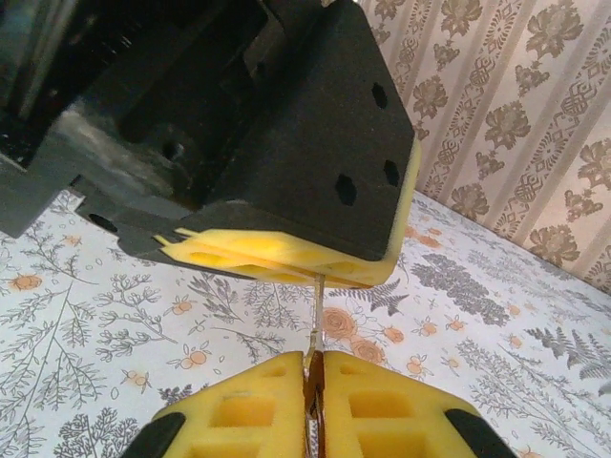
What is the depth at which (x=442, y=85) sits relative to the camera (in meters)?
0.63

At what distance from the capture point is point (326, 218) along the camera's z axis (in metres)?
0.06

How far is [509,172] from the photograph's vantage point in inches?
22.83

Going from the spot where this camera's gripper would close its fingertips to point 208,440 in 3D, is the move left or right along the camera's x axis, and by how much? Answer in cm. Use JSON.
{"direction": "left", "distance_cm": 1.7}

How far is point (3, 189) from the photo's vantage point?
0.208ft

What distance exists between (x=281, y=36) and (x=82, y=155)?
0.04m

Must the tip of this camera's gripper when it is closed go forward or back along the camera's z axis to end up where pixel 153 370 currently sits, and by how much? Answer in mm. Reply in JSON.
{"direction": "forward", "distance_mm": 179}

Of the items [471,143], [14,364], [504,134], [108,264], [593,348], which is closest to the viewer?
[14,364]

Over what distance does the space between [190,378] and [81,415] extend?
0.07m

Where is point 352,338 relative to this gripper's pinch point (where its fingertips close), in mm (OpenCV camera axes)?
(40, 65, 249)

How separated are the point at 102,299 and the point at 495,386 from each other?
352 mm

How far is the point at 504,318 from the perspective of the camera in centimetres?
41.4

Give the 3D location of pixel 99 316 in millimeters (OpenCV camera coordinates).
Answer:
(-171, 72, 304)

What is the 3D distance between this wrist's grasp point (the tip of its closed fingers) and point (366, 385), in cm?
2.4

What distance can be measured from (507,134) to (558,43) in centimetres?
13.1

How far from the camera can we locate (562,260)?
54.9 cm

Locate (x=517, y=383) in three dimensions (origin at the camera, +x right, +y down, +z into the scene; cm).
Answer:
(19.1, 14.1, 33.6)

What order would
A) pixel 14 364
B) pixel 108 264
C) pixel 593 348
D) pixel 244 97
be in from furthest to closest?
pixel 593 348 > pixel 108 264 > pixel 14 364 > pixel 244 97

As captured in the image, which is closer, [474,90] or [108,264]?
[108,264]

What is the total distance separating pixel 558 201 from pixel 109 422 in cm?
60.1

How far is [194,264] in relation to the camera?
0.292 feet

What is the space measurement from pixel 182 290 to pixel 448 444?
1.069 ft

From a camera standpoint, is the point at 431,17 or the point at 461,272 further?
the point at 431,17

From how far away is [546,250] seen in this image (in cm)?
56.2

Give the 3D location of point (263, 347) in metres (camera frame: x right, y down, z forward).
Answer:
(-0.037, 0.100, 0.311)

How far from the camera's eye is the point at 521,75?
0.54 m
